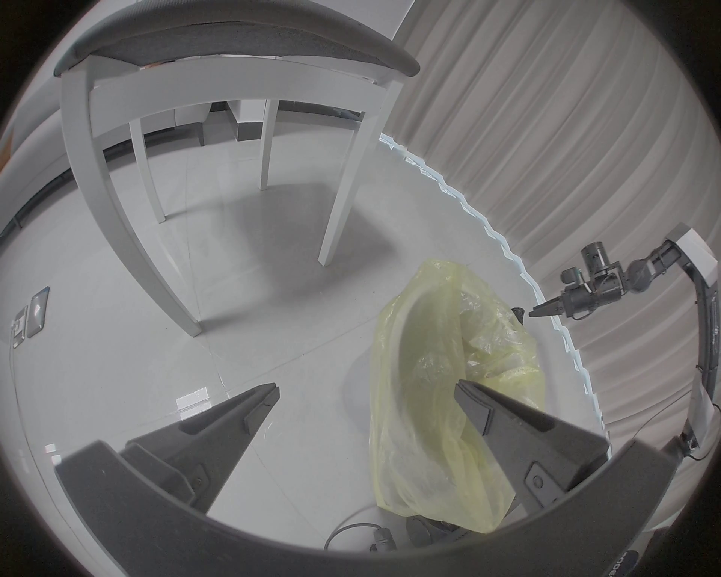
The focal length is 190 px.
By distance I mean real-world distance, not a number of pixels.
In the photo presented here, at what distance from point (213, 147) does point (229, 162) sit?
7.54 inches

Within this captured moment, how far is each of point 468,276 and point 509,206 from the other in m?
1.187

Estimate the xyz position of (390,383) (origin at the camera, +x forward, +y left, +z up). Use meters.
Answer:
(0.150, -0.024, -0.077)

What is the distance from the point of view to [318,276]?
0.466m

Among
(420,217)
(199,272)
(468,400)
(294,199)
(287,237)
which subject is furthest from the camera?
(420,217)

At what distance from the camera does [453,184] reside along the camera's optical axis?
3.956 feet

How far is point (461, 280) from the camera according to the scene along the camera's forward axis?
0.238m

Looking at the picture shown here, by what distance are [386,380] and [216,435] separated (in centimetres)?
13.3

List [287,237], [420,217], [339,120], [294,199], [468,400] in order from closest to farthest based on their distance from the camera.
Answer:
[468,400]
[287,237]
[294,199]
[420,217]
[339,120]

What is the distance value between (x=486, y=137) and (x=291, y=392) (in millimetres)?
1585

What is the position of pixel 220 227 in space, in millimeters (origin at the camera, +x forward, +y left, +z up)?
(435, 373, 167)

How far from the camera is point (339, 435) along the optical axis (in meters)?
0.303

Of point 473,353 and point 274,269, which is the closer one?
point 473,353

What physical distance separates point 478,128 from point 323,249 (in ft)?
4.532

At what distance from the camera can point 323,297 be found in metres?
0.443

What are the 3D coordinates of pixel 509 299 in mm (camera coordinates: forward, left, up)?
(777, -698, -43)

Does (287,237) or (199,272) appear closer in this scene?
(199,272)

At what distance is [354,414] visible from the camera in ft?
1.089

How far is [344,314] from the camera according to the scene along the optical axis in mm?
438

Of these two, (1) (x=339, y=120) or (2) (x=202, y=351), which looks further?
(1) (x=339, y=120)

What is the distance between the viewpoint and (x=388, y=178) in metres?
0.949

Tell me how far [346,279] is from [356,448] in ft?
1.234

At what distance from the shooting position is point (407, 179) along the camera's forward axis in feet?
3.426
